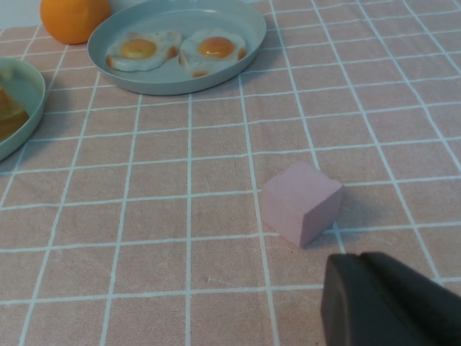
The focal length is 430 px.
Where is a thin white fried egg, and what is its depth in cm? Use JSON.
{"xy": [141, 51], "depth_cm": 46.3}
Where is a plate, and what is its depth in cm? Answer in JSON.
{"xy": [186, 16], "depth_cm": 52.1}
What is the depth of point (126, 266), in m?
0.283
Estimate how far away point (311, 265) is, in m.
0.268
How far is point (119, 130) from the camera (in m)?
0.388
